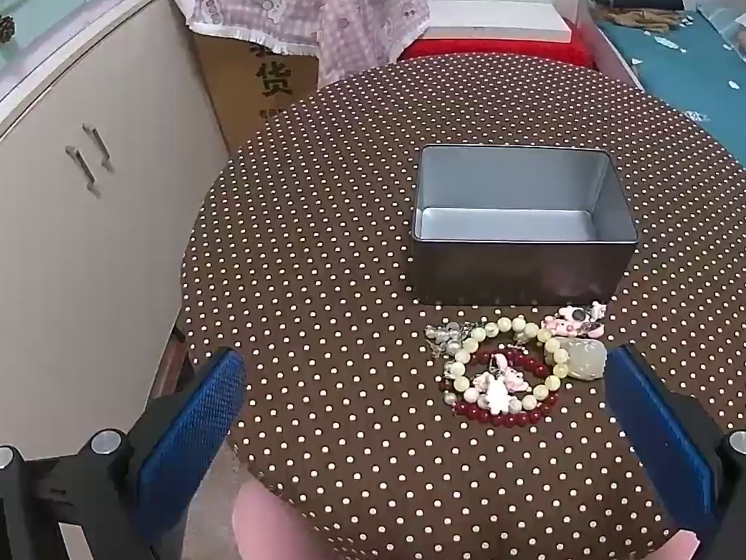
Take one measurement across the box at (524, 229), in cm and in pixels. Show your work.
Physical size ≈ 11.7 cm
Endpoints: (523, 305), (526, 146)
Apparent size = √((526 - 523)² + (305 - 146)²) = 159 px
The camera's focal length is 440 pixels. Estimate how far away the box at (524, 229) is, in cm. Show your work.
Depth = focal length × physical size / apparent size = 440 × 11.7 / 159 = 32.4 cm
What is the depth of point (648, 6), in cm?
132.3
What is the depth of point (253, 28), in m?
0.945
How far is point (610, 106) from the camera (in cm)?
48.8
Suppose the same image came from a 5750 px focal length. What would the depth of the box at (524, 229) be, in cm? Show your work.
Depth = focal length × physical size / apparent size = 5750 × 11.7 / 159 = 423.1 cm
